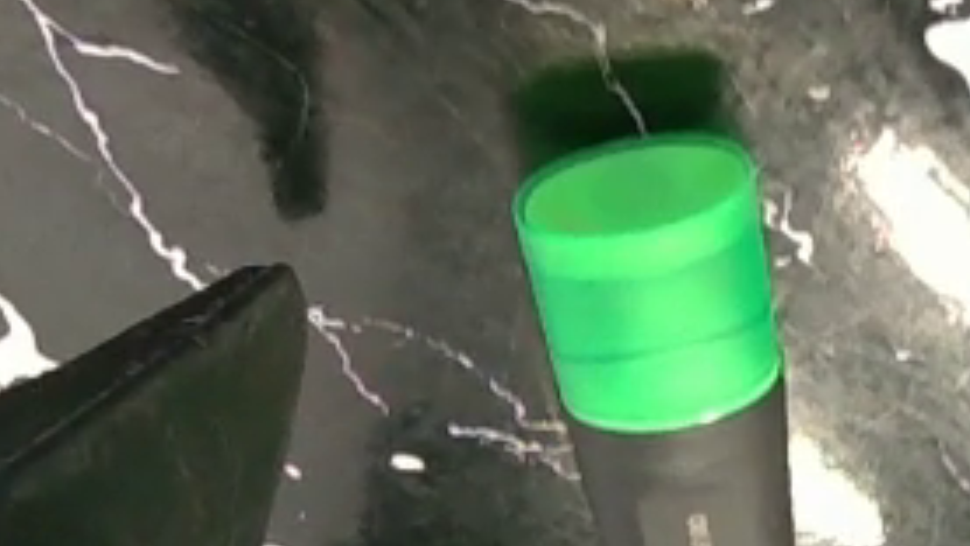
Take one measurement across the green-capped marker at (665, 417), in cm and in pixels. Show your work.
Physical span ≈ 2.5 cm
Edge pixels: (575, 433), (783, 398)
Apparent span = sqrt((783 - 575)^2 + (433 - 398)^2) = 211 px
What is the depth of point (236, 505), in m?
0.128
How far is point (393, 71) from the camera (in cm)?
14.5
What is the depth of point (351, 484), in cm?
18.6
